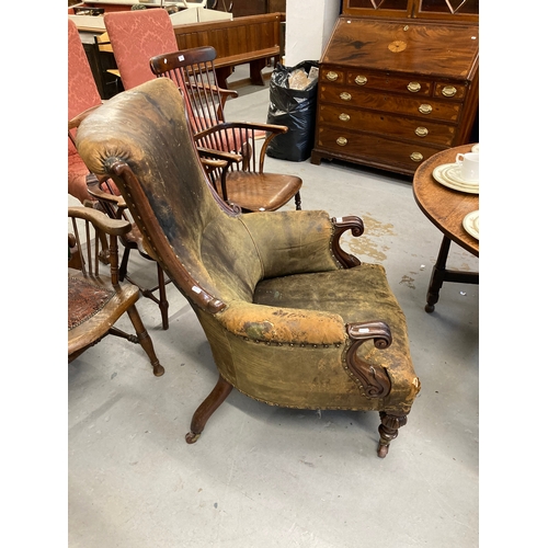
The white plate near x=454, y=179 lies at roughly 9 feet from the camera.
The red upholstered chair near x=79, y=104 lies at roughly 11 feet from the camera.
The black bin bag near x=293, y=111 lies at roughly 15 feet from the camera.
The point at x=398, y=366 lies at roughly 7 feet from the camera.
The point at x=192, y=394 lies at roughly 9 feet from the camera.
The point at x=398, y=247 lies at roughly 12 feet from the camera.
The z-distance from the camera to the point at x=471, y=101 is 13 feet.
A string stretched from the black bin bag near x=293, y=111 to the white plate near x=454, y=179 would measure 7 feet.
